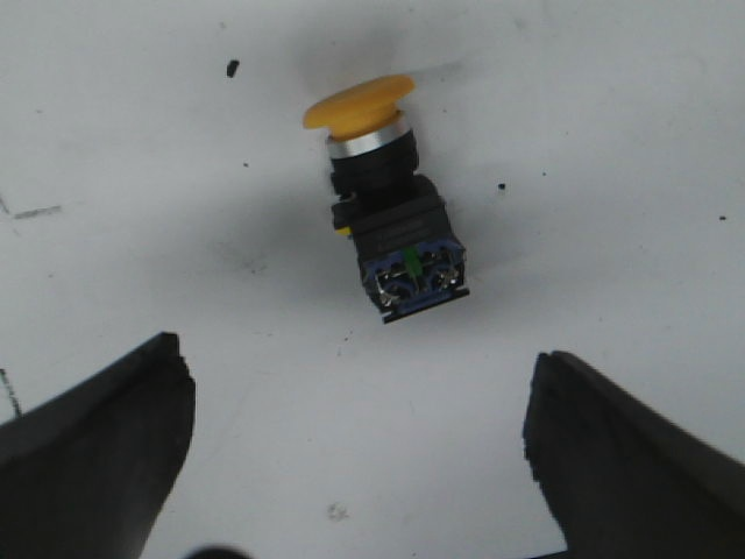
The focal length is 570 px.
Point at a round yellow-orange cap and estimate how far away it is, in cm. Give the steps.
Pixel: (361, 110)
Endpoints: (313, 128), (411, 90)
Size in the image = √((411 − 313)² + (128 − 90)²) = 105 px
Actual size ≈ 3.3 cm
Distance from the camera = focal length × actual size / size in the image = 570 × 3.3 / 105 = 17.9 cm
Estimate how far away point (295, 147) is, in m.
0.207
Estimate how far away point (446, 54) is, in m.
0.203
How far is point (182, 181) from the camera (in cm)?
20.6
